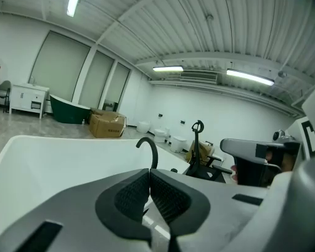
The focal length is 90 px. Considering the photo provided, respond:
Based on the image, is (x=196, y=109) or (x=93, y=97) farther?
(x=196, y=109)

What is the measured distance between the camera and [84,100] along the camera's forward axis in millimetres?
2695

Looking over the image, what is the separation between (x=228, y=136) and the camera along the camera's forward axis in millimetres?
2874

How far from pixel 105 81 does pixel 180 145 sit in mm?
3711

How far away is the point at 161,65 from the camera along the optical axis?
3.24 m

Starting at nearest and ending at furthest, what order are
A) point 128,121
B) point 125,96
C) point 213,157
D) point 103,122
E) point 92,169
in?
point 92,169 < point 213,157 < point 103,122 < point 125,96 < point 128,121

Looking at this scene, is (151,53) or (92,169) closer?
(92,169)

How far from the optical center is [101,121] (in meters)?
1.96

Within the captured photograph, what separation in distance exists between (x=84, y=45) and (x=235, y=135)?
591.4cm

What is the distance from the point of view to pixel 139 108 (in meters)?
4.68

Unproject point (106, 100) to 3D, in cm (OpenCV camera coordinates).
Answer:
(-205.2, -102.4, 335.8)

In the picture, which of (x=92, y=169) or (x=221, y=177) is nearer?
(x=92, y=169)

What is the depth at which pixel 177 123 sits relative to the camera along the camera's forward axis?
3.93m

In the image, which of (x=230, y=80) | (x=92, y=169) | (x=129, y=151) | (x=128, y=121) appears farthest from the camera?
(x=128, y=121)

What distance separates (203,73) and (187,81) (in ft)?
2.54

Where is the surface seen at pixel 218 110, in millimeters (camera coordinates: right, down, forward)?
(2240, -550, 3111)

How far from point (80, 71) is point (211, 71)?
4.19 m

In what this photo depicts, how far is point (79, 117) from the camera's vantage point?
223.7 centimetres

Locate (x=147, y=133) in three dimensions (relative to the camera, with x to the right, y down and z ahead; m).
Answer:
(-0.461, 0.351, 4.352)

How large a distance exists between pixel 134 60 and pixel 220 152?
470.1cm

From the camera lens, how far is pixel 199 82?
121.64 inches

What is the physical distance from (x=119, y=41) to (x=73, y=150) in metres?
3.38

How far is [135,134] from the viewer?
3.55 metres
